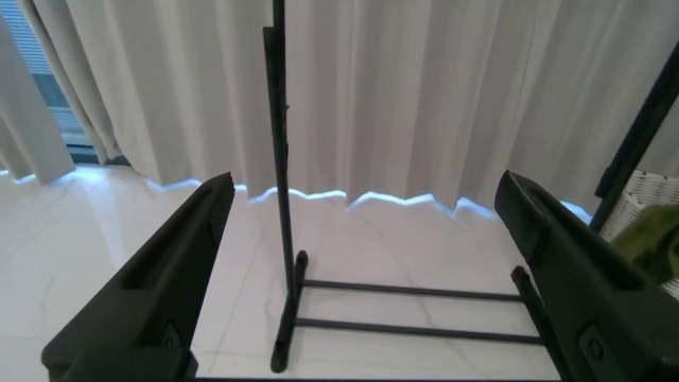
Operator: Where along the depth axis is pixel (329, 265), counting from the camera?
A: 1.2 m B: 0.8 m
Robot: A
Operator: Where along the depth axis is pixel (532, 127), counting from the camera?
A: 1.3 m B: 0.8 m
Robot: A
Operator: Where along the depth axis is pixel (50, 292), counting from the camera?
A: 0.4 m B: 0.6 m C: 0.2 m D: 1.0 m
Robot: D
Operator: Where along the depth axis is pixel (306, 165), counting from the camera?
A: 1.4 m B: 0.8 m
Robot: A
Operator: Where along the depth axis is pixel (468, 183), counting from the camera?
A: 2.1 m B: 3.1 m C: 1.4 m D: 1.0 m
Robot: C
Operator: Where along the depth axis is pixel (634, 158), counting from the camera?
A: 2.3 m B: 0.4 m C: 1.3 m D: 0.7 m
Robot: D
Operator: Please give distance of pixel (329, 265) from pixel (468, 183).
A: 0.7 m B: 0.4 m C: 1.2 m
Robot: A
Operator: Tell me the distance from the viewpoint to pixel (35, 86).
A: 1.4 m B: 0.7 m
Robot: A
